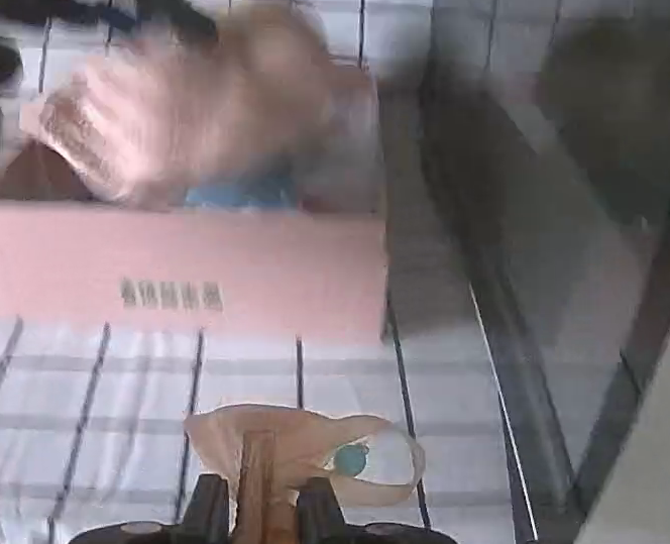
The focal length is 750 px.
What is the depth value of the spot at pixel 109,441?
Approx. 11.8 in
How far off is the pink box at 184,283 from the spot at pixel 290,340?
Approx. 2.3 in
